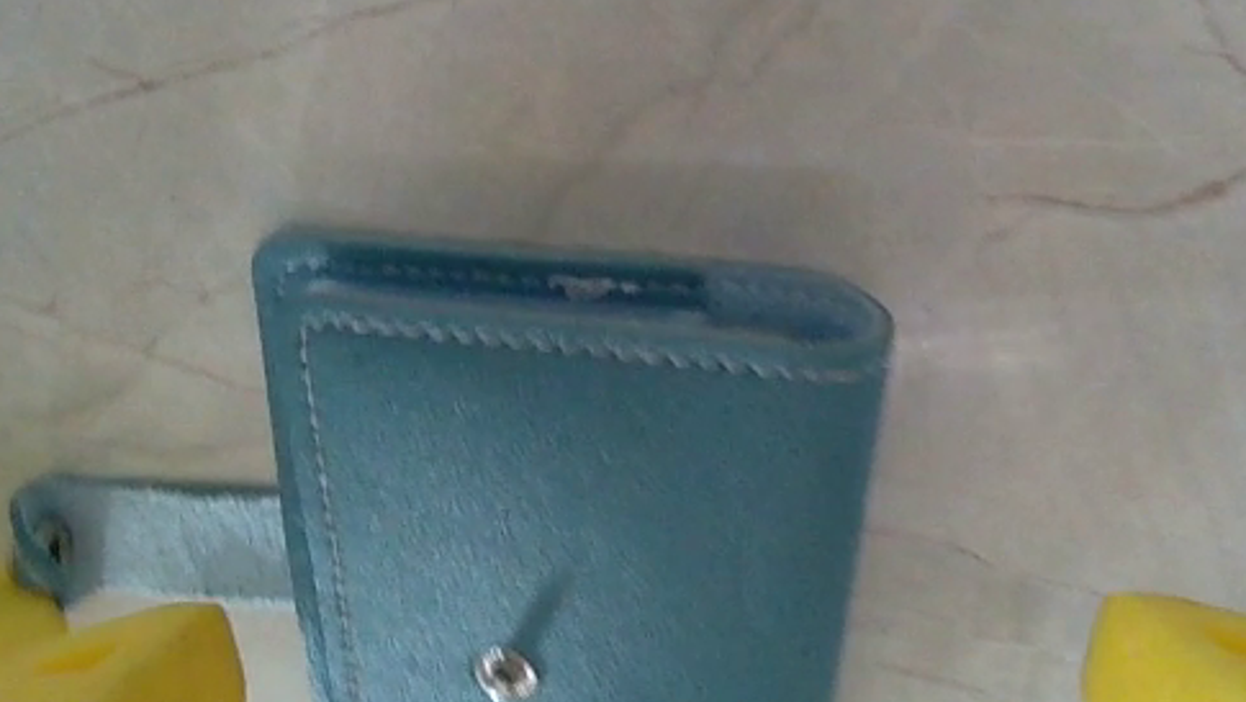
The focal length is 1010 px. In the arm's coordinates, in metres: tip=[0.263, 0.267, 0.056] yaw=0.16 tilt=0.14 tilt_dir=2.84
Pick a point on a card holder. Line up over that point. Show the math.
Card holder: at (576, 600)
Going straight down, the gripper lands at: (684, 492)
Error right in the picture: about -0.014 m
Error up in the picture: about -0.017 m
Picture right, in the arm's axes = (cos(yaw), sin(yaw)) = (cos(0.16), sin(0.16)) = (0.987, 0.159)
Picture up, in the arm's axes = (-sin(yaw), cos(yaw)) = (-0.159, 0.987)
Move = error right * picture right + error up * picture up = -0.014 * (0.987, 0.159) + (-0.017) * (-0.159, 0.987) = (-0.011, -0.019) m
Target = tip + move = (0.263, 0.267) + (-0.011, -0.019) = (0.252, 0.248) m
Distance to move = sqrt((-0.011)^2 + (-0.019)^2) = 0.022 m
Lined up to begin with (within 0.02 m)? 0.022 >= 0.02, so no
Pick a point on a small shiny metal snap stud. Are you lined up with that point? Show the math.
Small shiny metal snap stud: at (507, 675)
Going straight down, the gripper lands at: (684, 492)
Error right in the picture: about -0.023 m
Error up in the picture: about -0.031 m
Picture right, in the arm's axes = (cos(yaw), sin(yaw)) = (cos(0.16), sin(0.16)) = (0.987, 0.159)
Picture up, in the arm's axes = (-sin(yaw), cos(yaw)) = (-0.159, 0.987)
Move = error right * picture right + error up * picture up = -0.023 * (0.987, 0.159) + (-0.031) * (-0.159, 0.987) = (-0.018, -0.034) m
Target = tip + move = (0.263, 0.267) + (-0.018, -0.034) = (0.245, 0.233) m
Distance to move = sqrt((-0.018)^2 + (-0.034)^2) = 0.038 m
Lined up (within 0.02 m)? 0.038 >= 0.02, so no
